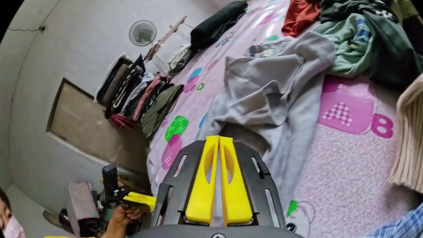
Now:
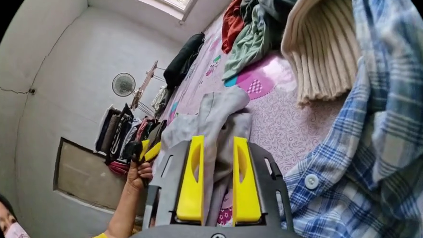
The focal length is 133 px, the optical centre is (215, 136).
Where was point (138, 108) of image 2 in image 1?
[151, 61]
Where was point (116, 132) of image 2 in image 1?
[123, 84]
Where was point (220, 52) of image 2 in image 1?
[275, 32]
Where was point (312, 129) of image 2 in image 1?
[385, 206]
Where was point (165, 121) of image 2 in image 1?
[182, 86]
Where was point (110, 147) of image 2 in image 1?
[112, 100]
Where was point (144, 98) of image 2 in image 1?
[161, 53]
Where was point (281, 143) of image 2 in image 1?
[358, 207]
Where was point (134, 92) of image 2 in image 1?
[152, 43]
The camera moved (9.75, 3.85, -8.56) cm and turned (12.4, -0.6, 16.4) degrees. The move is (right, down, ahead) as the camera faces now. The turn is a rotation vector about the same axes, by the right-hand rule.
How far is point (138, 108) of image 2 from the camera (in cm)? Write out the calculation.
Same point in image 1: (151, 61)
Lens distortion: too large to triangulate
Depth by eye ≈ 147.0 cm
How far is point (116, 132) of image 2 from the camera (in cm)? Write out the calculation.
Same point in image 1: (123, 84)
Lens distortion: too large to triangulate
Depth by eye ≈ 84.4 cm
